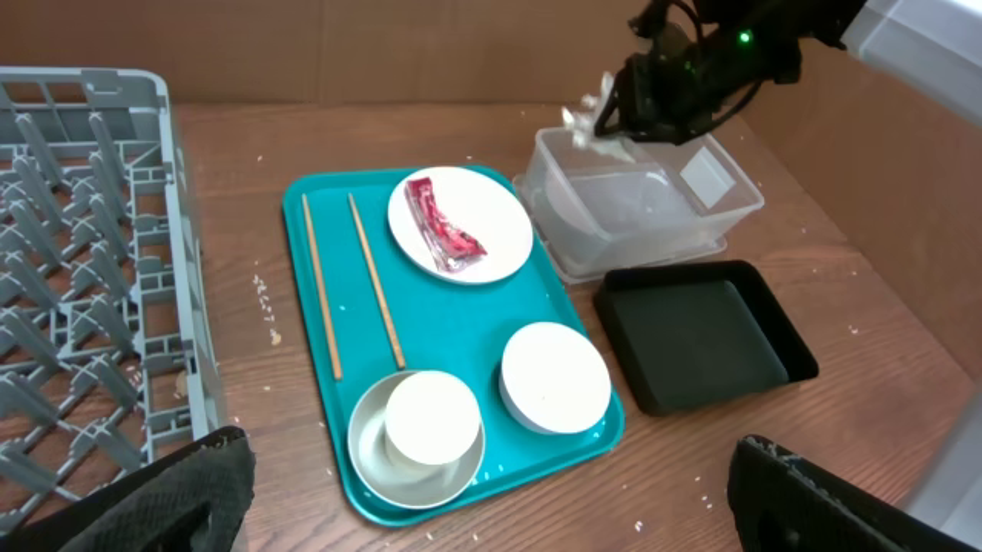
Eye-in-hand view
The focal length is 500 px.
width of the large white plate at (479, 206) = 185mm
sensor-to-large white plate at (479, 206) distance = 666mm
